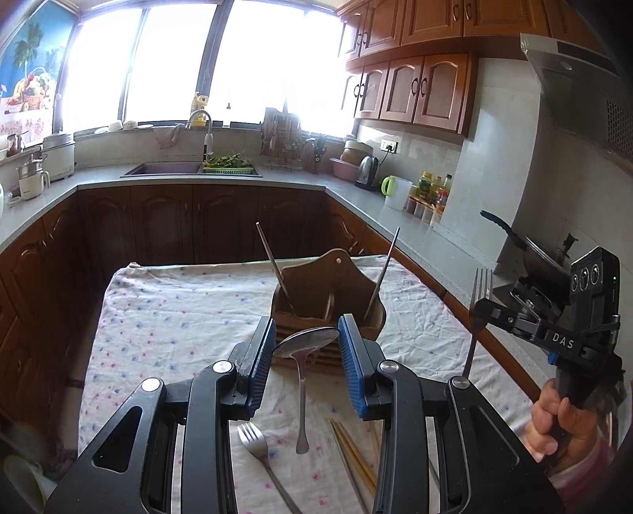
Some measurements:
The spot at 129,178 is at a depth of thirty-eight inches.
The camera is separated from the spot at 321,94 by sixty-six inches.
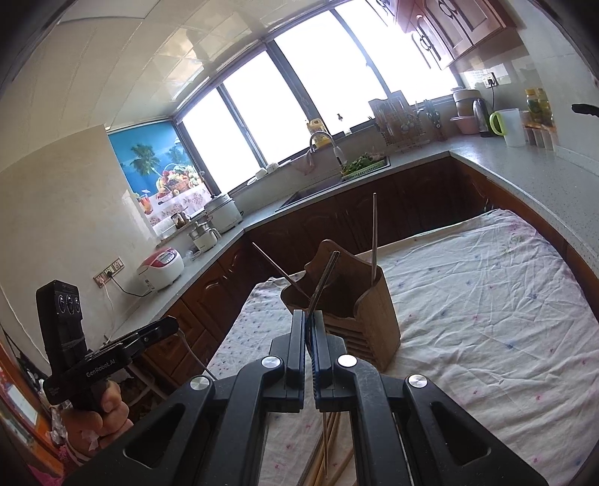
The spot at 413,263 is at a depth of eighteen inches.
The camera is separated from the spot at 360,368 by three inches.
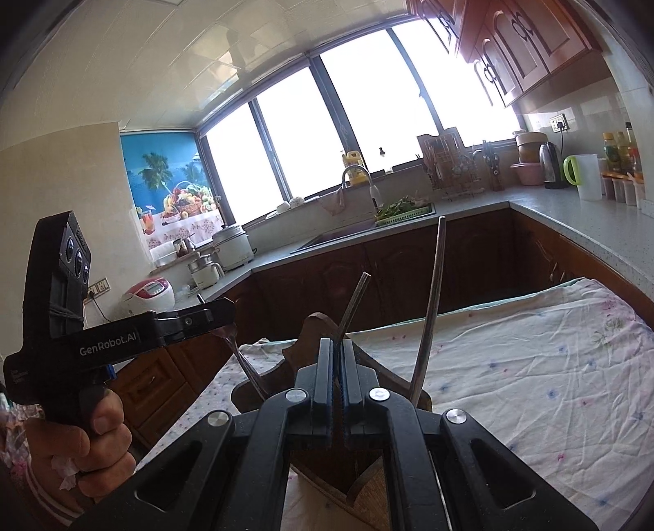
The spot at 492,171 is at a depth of forty-three inches.
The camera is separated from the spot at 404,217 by forty-five inches.
